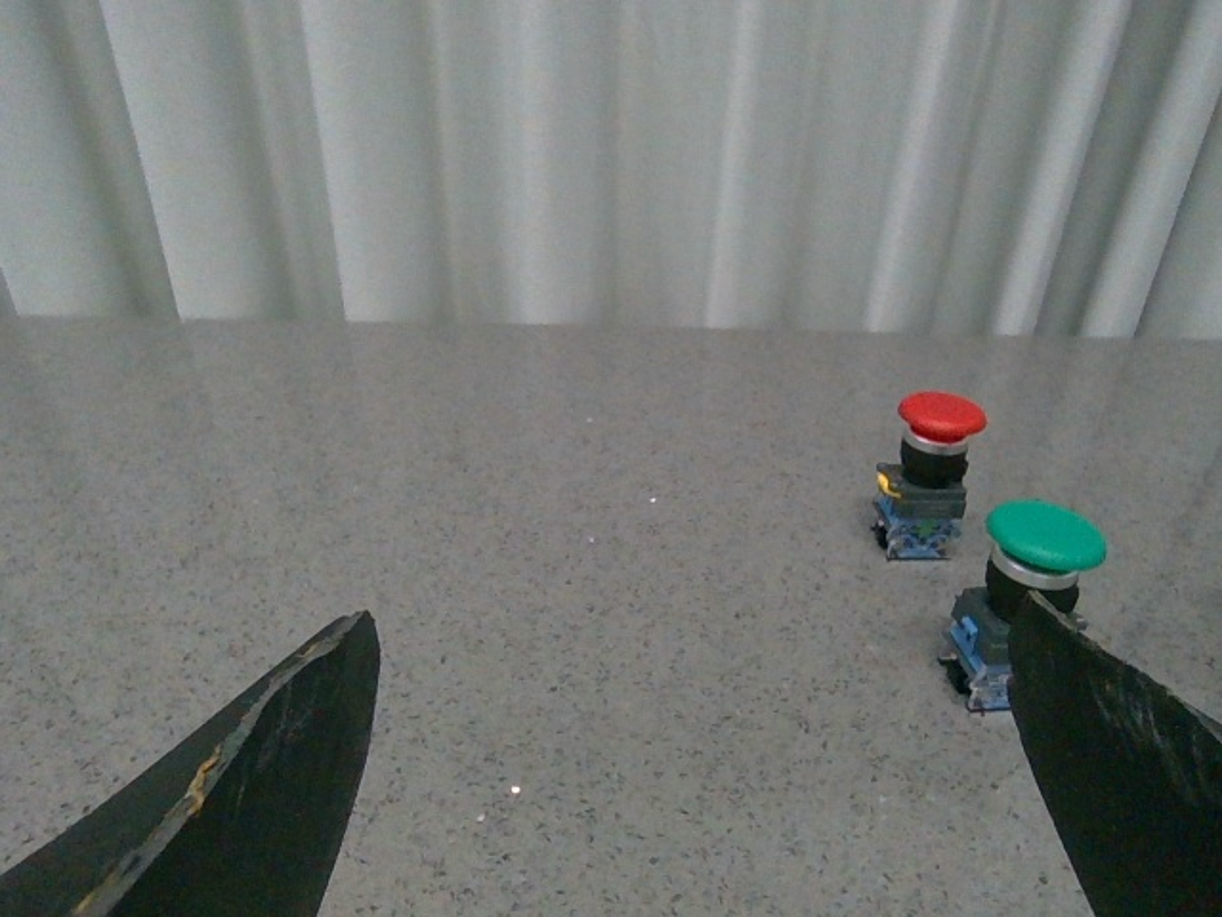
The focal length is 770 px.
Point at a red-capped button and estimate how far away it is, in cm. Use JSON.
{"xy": [940, 415], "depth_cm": 33.9}
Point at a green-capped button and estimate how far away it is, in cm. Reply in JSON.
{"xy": [1045, 535], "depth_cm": 26.3}
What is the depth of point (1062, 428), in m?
0.501
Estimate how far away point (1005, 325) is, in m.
0.664
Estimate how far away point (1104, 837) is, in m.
0.082
